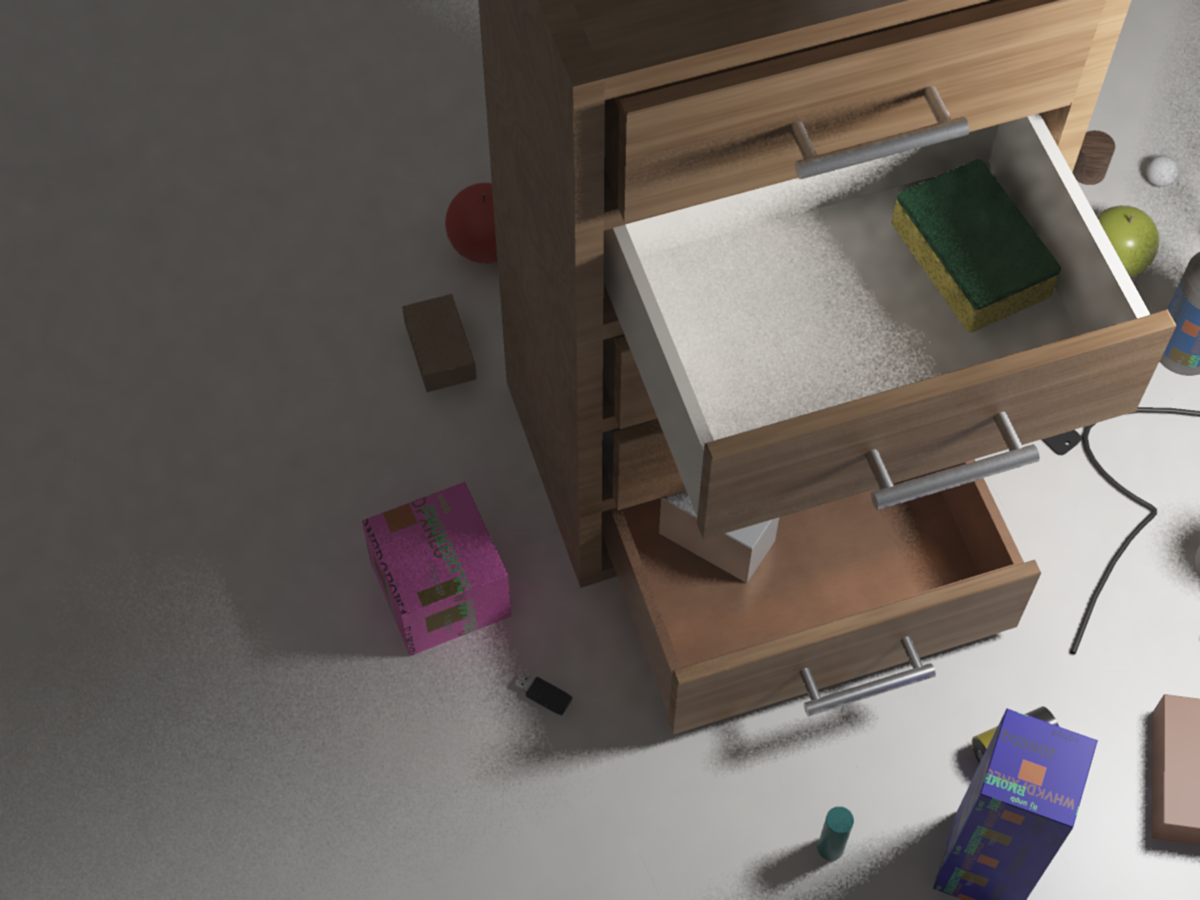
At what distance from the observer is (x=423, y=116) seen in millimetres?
1855

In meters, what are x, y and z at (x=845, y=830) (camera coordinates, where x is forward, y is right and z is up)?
(1.456, 0.178, -0.276)

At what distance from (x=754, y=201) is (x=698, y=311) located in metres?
0.081

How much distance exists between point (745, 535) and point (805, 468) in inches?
15.13

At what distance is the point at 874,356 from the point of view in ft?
4.181

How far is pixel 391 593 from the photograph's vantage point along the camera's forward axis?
1541 mm

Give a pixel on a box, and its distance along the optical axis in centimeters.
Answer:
(439, 343), 170.3 centimeters

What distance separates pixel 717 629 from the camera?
5.190 ft

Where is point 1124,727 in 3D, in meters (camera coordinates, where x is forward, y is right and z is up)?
(1.565, 0.410, -0.217)

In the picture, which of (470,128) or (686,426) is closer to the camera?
(686,426)

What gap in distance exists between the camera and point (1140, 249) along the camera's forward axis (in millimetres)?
1725

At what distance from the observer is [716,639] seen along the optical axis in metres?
1.578

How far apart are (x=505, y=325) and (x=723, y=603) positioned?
28.4 cm

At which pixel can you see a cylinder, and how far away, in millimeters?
[835,833], 1457 millimeters

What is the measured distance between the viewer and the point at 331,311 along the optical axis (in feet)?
5.744

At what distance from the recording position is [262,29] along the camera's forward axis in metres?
1.905

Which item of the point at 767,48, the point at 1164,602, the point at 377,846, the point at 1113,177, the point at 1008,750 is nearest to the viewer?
the point at 767,48

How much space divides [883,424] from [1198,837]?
54.5 cm

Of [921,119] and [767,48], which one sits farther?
[921,119]
